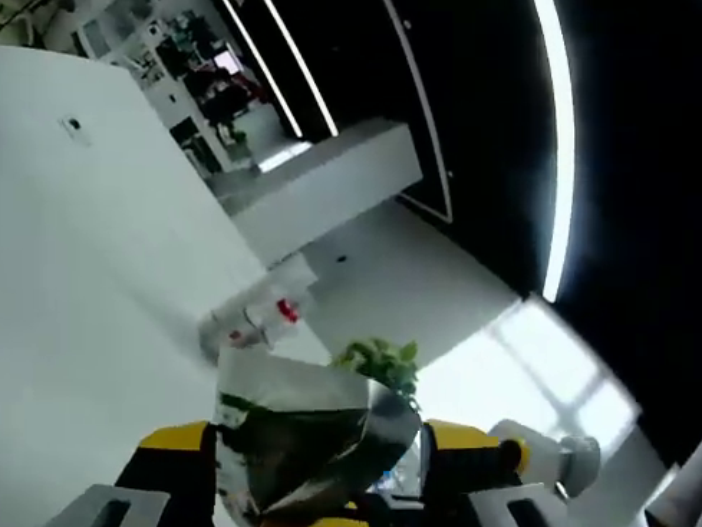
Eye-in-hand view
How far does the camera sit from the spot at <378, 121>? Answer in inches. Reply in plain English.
From where the picture was taken, the spot at <378, 121> is about 125.7 inches away.
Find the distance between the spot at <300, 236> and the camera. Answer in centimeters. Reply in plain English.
The depth of the spot at <300, 236> is 315.4 centimeters.
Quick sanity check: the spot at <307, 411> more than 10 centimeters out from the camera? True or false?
false
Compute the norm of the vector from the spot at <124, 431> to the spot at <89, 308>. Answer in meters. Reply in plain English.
Measured point to point, the spot at <124, 431> and the spot at <89, 308> are 0.116 meters apart.
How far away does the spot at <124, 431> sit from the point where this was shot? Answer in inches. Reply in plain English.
From the lens, the spot at <124, 431> is about 6.3 inches away.
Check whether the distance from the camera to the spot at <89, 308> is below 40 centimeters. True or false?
true
